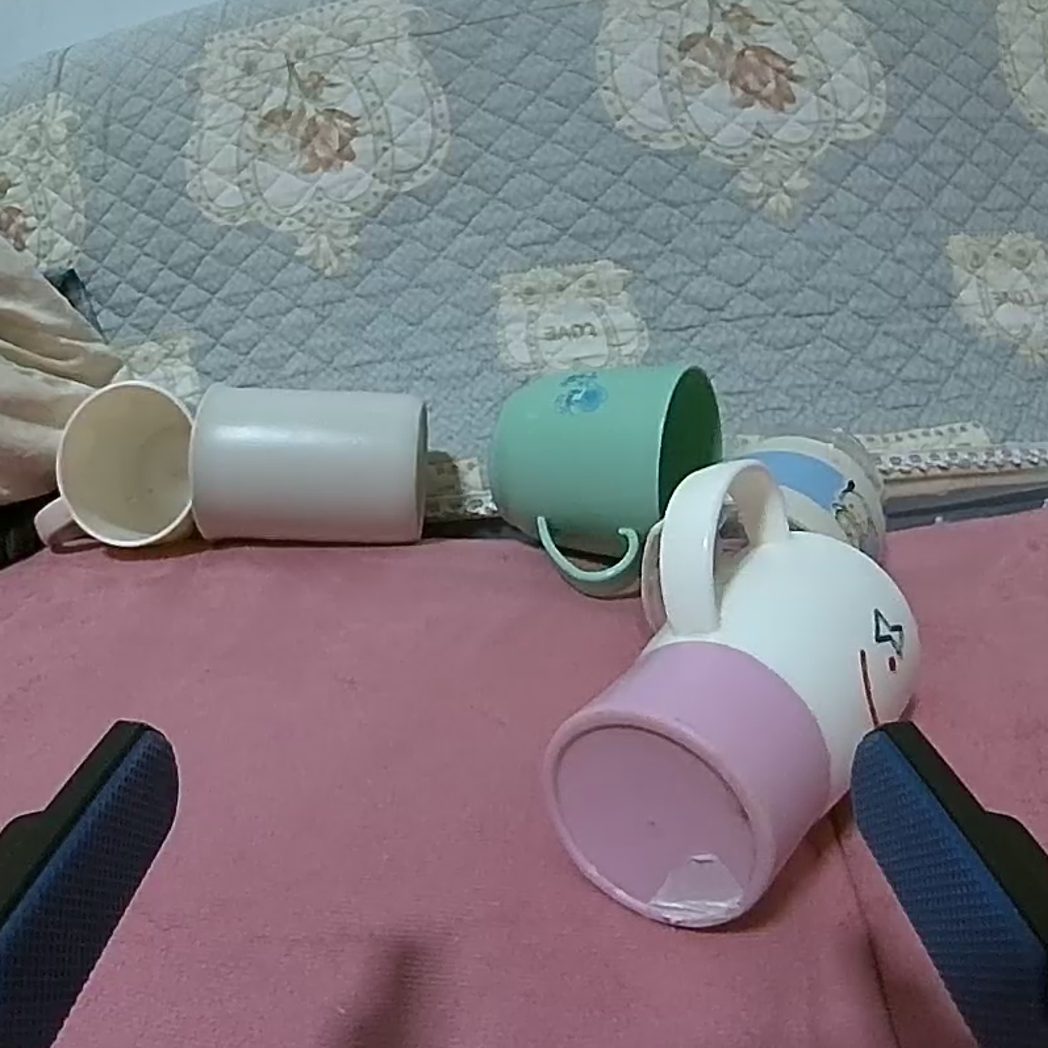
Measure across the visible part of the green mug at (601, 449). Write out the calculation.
Real size: about 9.3 cm
Opposite edges: (539, 545), (655, 366)
Size in the image = sqrt((655 - 539)^2 + (545 - 366)^2) = 213 px
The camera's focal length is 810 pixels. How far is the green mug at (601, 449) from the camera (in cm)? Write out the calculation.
Depth = focal length * real size / size in the image = 810 * 9.3 / 213 = 35.4 cm
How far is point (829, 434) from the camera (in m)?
0.436
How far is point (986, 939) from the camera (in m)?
0.068
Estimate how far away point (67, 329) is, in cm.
41.9
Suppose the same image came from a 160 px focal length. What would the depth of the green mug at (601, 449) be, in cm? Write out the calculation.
Depth = focal length * real size / size in the image = 160 * 9.3 / 213 = 7.0 cm
